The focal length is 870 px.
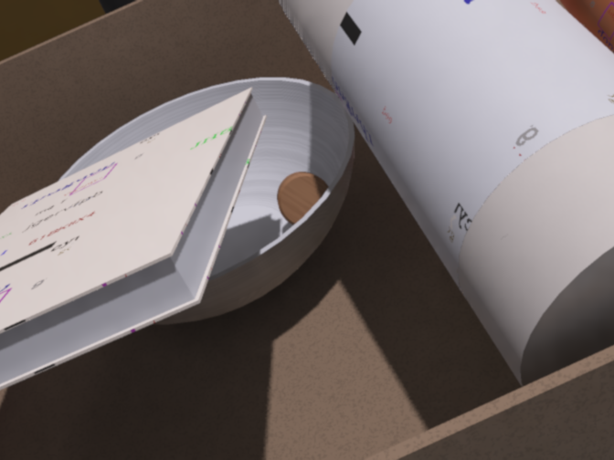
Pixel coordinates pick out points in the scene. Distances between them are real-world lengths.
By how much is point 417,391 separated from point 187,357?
5.14 inches

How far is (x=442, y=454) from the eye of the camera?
22.9 centimetres

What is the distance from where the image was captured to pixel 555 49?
27.3 cm

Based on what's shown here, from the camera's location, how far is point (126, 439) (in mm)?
427

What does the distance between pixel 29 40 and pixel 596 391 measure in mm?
2801

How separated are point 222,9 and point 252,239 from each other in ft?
0.514

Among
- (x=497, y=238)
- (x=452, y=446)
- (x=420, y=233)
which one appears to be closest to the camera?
(x=452, y=446)

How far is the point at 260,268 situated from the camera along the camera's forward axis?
0.411 metres

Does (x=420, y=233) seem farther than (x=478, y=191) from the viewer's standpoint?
Yes

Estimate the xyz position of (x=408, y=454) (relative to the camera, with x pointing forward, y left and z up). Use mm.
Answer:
(225, -26, -58)

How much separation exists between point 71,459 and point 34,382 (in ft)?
0.231

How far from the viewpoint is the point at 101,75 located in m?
0.561

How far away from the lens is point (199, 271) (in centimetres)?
26.9

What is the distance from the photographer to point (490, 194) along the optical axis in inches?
10.02

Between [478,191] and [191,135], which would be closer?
[478,191]

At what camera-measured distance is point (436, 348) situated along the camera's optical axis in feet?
1.331

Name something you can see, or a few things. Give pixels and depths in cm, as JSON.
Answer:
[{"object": "cylinder", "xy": [299, 194], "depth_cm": 44.8}, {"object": "book", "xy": [75, 265], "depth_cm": 28.8}]

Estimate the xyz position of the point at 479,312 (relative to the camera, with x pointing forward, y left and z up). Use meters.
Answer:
(0.268, -0.053, -0.025)
